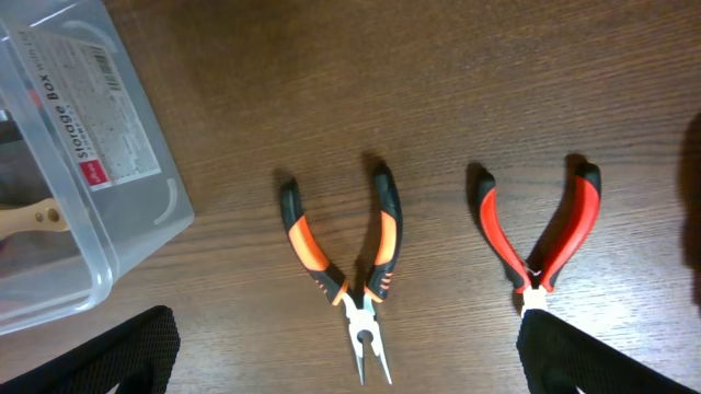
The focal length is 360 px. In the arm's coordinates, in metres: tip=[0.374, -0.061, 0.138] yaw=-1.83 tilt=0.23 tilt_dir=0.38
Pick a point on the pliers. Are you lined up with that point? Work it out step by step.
Pliers: at (330, 278)
Spot straight below the gripper: (378, 202)
Offset right in the image ≈ -0.031 m
Offset up in the image ≈ -0.055 m
Image right, in the arm's axes = (cos(yaw), sin(yaw)) = (cos(-1.83), sin(-1.83)) = (-0.256, -0.967)
Image up, in the arm's axes = (-sin(yaw), cos(yaw)) = (0.967, -0.256)
Move = offset right × image right + offset up × image up = -0.031 × (-0.256, -0.967) + (-0.055) × (0.967, -0.256) = (-0.045, 0.044) m
New position = tip + move = (0.374, -0.061) + (-0.045, 0.044) = (0.329, -0.017) m
Distance to move = √((-0.045)² + 0.044²) = 0.063 m
Lined up (within 0.02 m)? 0.063 ≥ 0.02, so no
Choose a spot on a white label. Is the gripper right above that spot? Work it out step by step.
White label: at (69, 64)
Spot straight below the gripper: (378, 202)
Offset right in the image ≈ -0.164 m
Offset up in the image ≈ 0.080 m
Image right, in the arm's axes = (cos(yaw), sin(yaw)) = (cos(-1.83), sin(-1.83)) = (-0.256, -0.967)
Image up, in the arm's axes = (-sin(yaw), cos(yaw)) = (0.967, -0.256)
Move = offset right × image right + offset up × image up = -0.164 × (-0.256, -0.967) + 0.080 × (0.967, -0.256) = (0.119, 0.138) m
New position = tip + move = (0.374, -0.061) + (0.119, 0.138) = (0.493, 0.077) m
Distance to move = √(0.119² + 0.138²) = 0.182 m
Lined up (within 0.02 m)? 0.182 ≥ 0.02, so no
